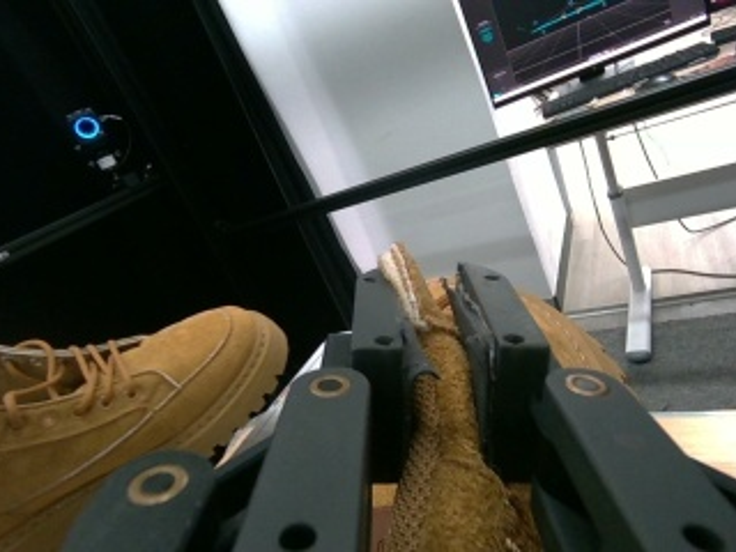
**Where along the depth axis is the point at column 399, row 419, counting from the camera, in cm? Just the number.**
7.6

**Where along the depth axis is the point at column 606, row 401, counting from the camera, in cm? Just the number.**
6.7

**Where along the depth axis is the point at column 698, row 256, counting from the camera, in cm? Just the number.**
176.2

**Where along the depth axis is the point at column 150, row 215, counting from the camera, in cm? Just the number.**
146.8

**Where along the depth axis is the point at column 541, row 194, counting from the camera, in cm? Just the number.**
194.2

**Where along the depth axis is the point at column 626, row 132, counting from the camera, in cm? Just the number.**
166.1

